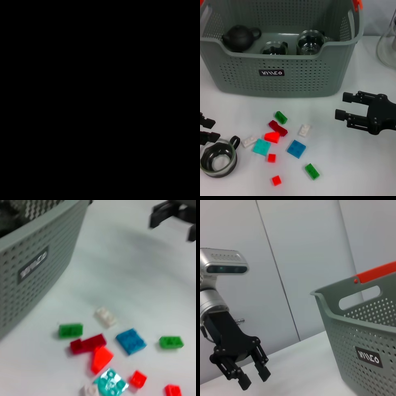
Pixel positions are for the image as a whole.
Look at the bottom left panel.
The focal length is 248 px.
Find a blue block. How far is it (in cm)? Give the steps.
Pixel: (130, 340)
Opposite edges: (123, 331), (138, 350)
Size in pixels = sqrt((138 - 123)^2 + (350 - 331)^2) = 24 px
Actual size: about 3.2 cm
Depth = focal length * actual size / size in pixels = 248 * 3.2 / 24 = 33.1 cm
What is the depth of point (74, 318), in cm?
36.3
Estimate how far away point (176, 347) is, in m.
0.363
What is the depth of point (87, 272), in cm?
44.2
